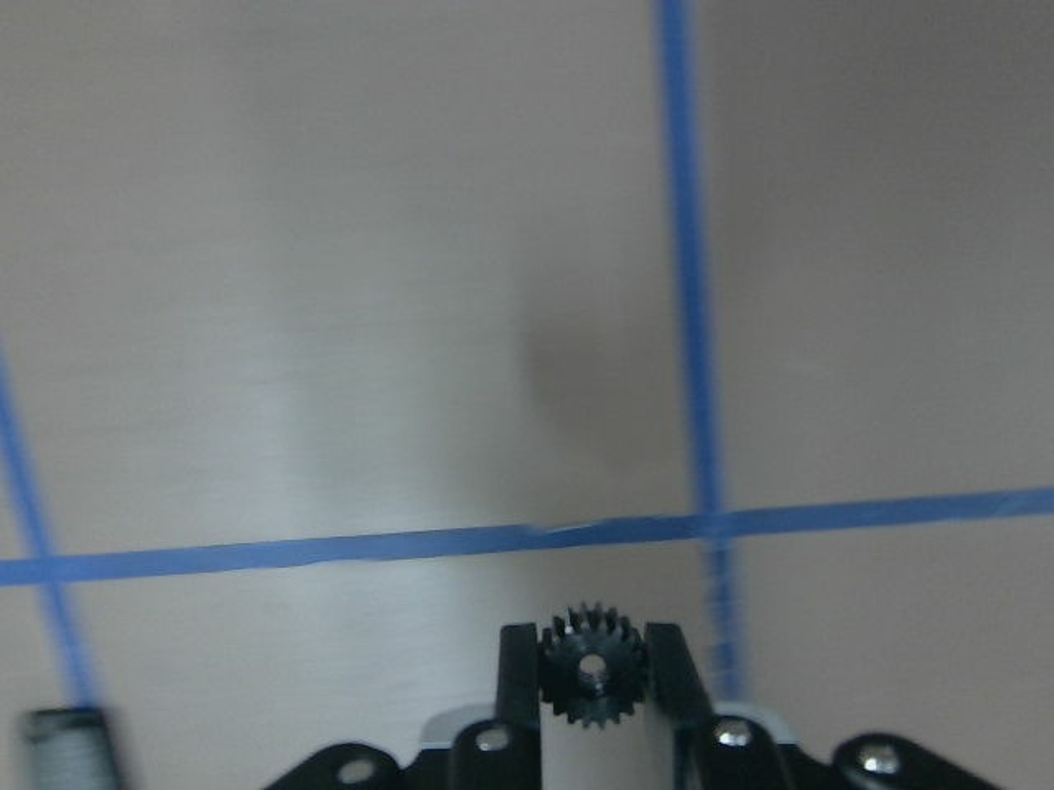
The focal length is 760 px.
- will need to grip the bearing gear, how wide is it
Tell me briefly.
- roughly 2 cm
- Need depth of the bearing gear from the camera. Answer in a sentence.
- Its depth is about 15 cm.
